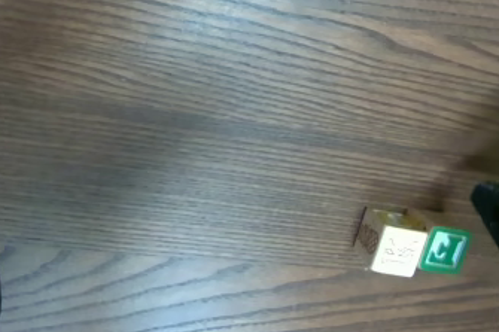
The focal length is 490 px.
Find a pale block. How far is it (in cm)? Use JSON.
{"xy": [399, 250], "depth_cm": 29.4}
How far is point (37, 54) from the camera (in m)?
0.256
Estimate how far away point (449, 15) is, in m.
0.299
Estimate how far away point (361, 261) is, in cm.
32.6
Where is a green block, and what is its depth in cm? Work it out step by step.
Position in the image: (447, 250)
Endpoints: (437, 273), (452, 228)
Size in pixels = √((452 − 437)² + (273 − 228)²) = 47 px
Physical size ≈ 3.1 cm
Distance from the camera = focal length × physical size / size in pixels = 490 × 3.1 / 47 = 32.3 cm
